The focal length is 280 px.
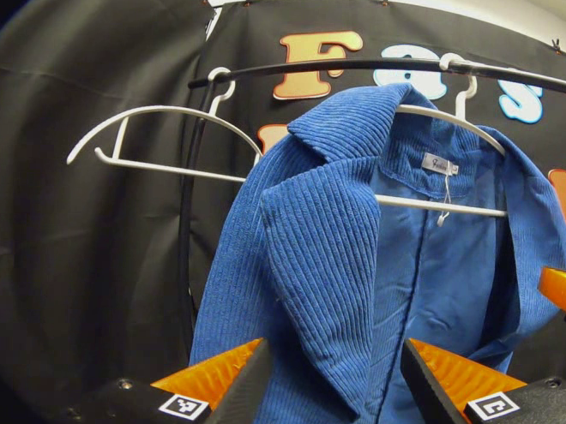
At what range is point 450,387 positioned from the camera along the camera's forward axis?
7.4 cm

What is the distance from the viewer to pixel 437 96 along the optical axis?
0.694 meters

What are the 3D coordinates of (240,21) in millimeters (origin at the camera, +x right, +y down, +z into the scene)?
(-244, -919, 909)

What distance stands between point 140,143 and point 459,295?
0.849 m

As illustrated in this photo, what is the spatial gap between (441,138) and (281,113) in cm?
69.9

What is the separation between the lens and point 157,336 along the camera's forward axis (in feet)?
2.412

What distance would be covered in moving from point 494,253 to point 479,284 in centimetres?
4.8

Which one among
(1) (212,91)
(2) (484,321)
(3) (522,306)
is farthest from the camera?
(1) (212,91)

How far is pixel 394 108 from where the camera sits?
0.551 ft

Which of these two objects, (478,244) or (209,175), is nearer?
(478,244)

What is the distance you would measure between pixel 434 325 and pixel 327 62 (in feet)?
1.292

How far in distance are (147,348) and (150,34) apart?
3.607 feet

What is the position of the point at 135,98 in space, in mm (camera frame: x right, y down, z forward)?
(-450, -357, 649)

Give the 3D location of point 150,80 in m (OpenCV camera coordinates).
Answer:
(-0.441, -0.448, 0.694)

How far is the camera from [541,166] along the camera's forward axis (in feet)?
1.872

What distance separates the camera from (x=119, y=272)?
2.116ft

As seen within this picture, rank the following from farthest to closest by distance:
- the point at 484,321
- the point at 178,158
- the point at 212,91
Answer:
the point at 178,158 > the point at 212,91 > the point at 484,321

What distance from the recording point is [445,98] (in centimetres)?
68.6

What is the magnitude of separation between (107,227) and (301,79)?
77.9 cm

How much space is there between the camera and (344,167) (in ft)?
0.466

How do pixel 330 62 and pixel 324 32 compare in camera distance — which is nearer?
pixel 330 62

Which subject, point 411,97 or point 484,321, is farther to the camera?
point 484,321

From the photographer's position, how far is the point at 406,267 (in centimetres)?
26.3
